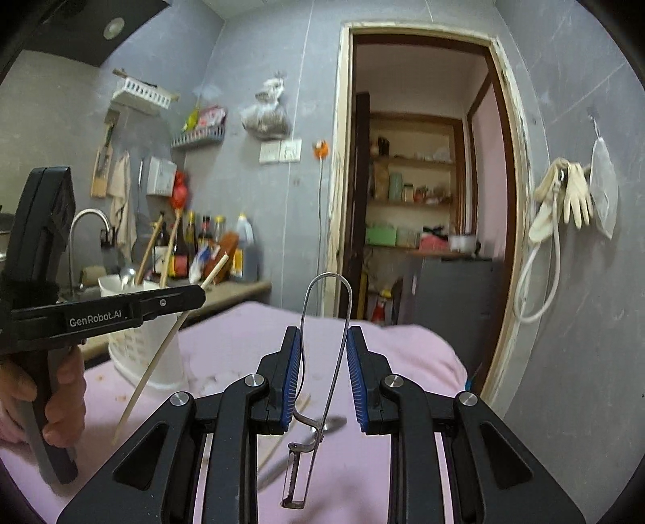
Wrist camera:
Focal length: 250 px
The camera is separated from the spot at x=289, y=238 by 894 millimetres.
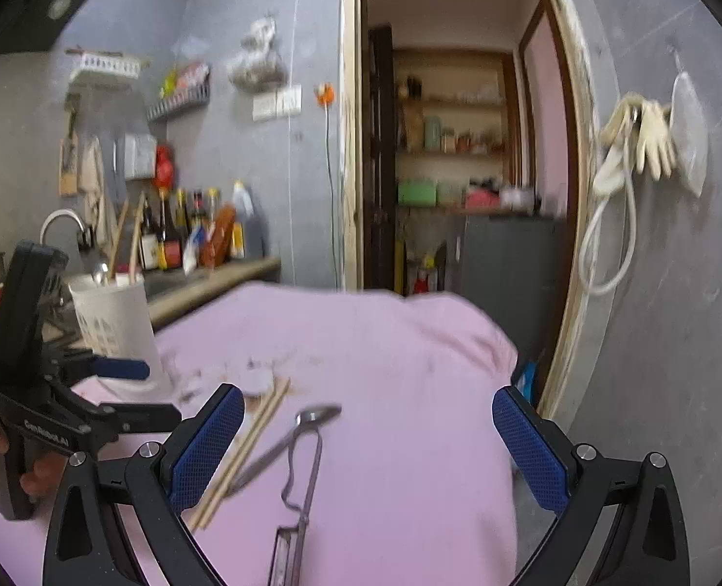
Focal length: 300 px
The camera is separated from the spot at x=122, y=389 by 233 millimetres.
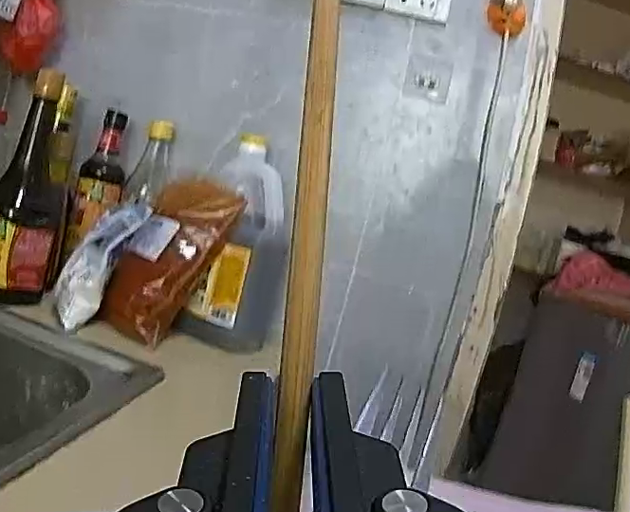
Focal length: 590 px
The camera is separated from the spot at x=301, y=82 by 734 millimetres.
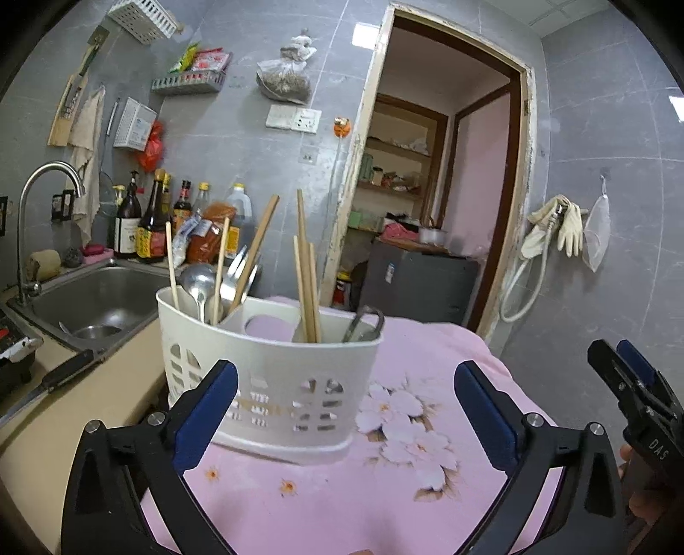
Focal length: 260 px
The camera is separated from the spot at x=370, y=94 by 719 millimetres.
